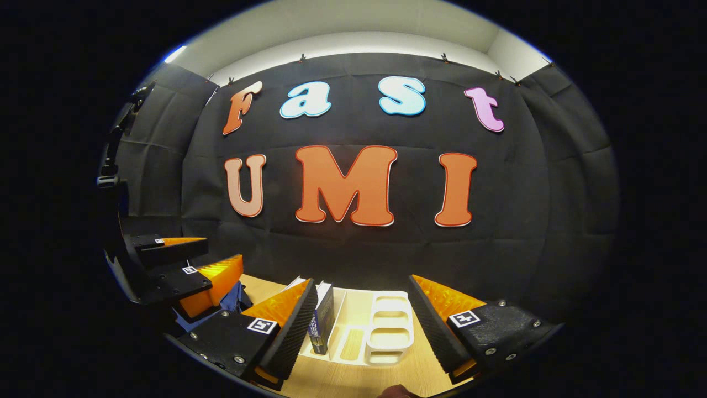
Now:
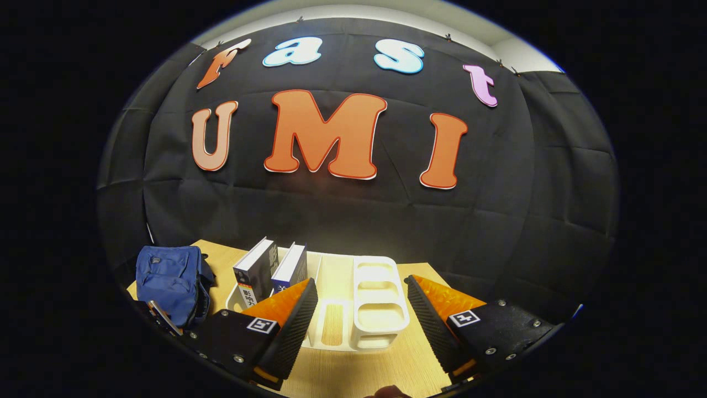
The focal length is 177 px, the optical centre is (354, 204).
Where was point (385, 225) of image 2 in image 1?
[406, 263]
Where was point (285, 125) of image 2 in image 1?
[310, 180]
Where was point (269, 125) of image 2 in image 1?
[295, 177]
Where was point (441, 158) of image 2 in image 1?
[453, 198]
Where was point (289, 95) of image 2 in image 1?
[310, 151]
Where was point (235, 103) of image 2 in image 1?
[263, 156]
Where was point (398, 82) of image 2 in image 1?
[405, 126]
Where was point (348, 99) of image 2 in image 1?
[362, 152]
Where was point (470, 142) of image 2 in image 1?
[481, 176]
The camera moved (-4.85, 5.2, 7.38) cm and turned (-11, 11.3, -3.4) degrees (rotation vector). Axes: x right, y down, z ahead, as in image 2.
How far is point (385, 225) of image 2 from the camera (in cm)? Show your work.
Match in image 1: (406, 263)
Lens distortion: too large to triangulate
Estimated depth ≈ 58.9 cm
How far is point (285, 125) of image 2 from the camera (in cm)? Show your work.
Match in image 1: (310, 180)
Lens distortion: too large to triangulate
Estimated depth ≈ 44.7 cm
